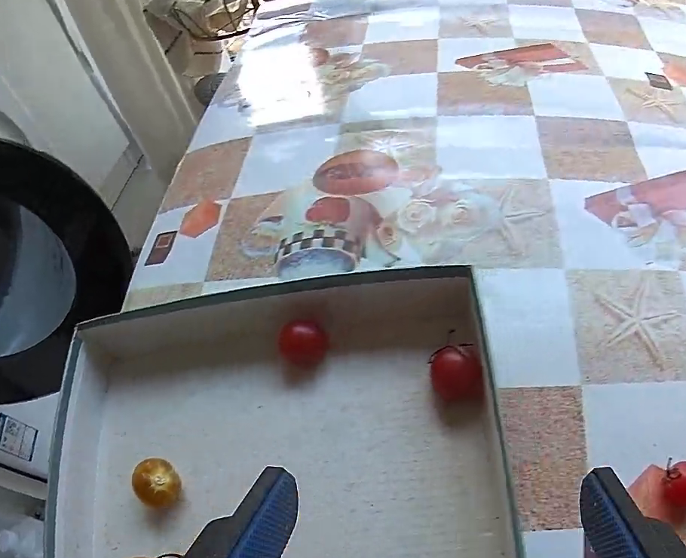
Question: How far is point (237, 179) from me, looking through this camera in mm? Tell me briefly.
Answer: Point (237, 179) appears at a camera distance of 310 mm.

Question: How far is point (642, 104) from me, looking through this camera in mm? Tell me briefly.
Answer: Point (642, 104) appears at a camera distance of 277 mm.

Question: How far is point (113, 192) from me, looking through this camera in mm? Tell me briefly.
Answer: Point (113, 192) appears at a camera distance of 1263 mm.

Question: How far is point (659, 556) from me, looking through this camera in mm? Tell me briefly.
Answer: Point (659, 556) appears at a camera distance of 57 mm.

